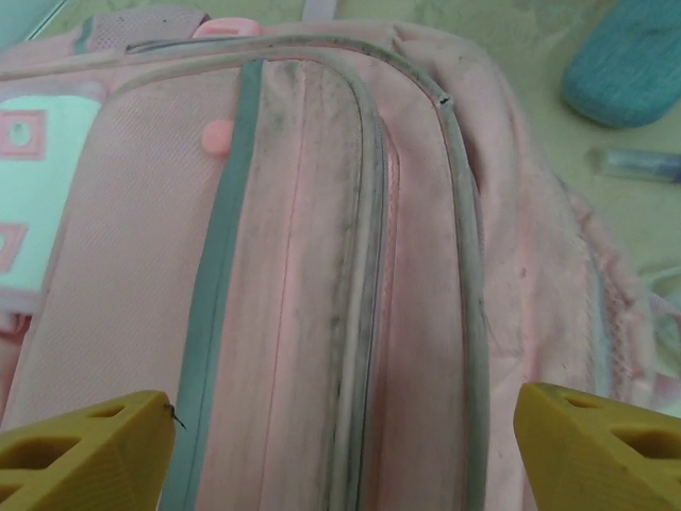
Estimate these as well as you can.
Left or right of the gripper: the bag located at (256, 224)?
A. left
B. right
A. left
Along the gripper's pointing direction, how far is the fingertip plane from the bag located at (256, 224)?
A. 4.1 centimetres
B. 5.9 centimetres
B. 5.9 centimetres
